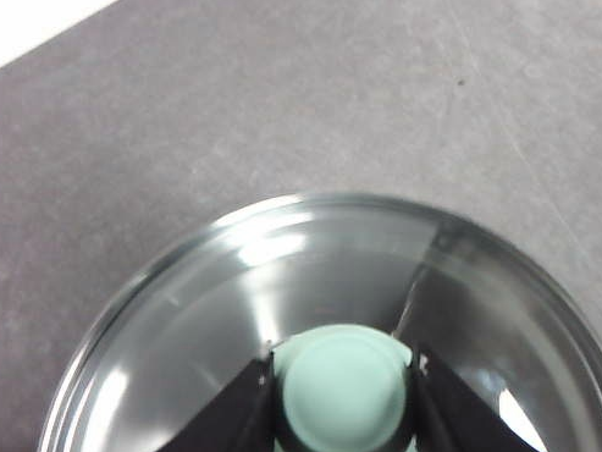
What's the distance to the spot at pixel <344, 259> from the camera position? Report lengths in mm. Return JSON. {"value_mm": 178}
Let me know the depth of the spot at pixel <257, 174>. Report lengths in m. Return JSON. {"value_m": 0.385}
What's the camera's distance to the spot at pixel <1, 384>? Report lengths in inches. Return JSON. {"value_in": 12.4}
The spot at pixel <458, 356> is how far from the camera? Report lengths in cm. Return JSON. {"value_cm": 16.0}
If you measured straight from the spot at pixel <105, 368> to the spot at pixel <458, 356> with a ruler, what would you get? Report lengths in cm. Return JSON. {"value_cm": 10.1}
